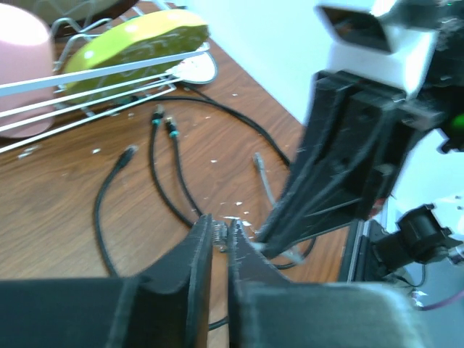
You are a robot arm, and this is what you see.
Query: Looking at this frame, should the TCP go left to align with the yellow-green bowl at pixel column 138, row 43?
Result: yes
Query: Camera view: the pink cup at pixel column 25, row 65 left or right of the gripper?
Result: left
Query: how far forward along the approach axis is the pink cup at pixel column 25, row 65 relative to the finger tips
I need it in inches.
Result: about 6.2 inches
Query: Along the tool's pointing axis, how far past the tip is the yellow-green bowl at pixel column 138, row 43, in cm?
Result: about 19.7 centimeters
